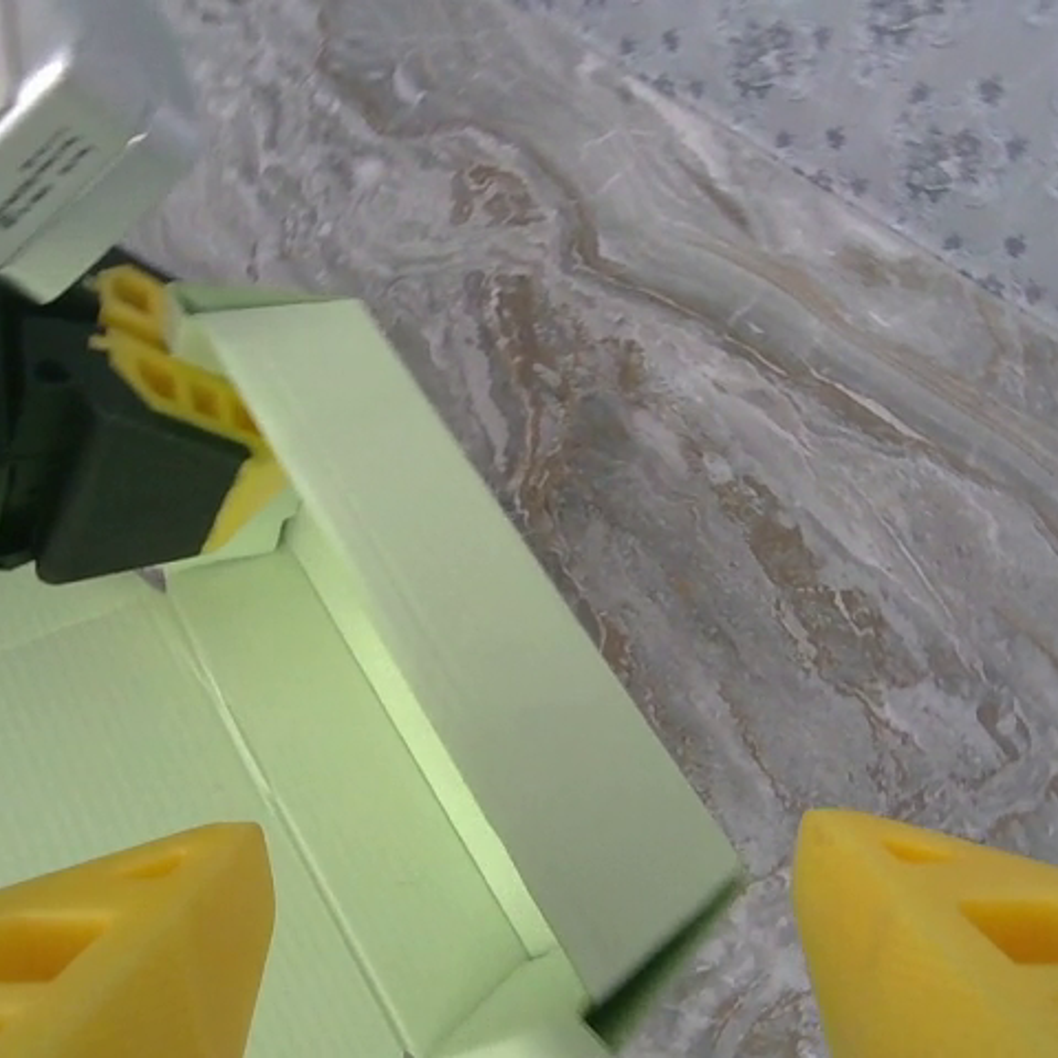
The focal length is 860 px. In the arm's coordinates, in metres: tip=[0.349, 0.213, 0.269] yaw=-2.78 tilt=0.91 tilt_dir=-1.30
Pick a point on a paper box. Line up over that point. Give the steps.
Paper box: at (380, 688)
Spot straight below the gripper: (469, 918)
Gap right in the image ≈ -0.027 m
Gap up in the image ≈ 0.062 m
Image right, in the arm's axes = (cos(yaw), sin(yaw)) = (cos(-2.78), sin(-2.78)) = (-0.935, -0.354)
Image up, in the arm's axes = (-sin(yaw), cos(yaw)) = (0.354, -0.935)
Move = gap right · image right + gap up · image up = -0.027 · (-0.935, -0.354) + 0.062 · (0.354, -0.935) = (0.047, -0.048) m
Target = tip + move = (0.349, 0.213) + (0.047, -0.048) = (0.396, 0.165) m
Length of the move = √(0.047² + (-0.048)²) = 0.067 m
Lined up before the move (within 0.02 m)? 0.067 ≥ 0.02, so no
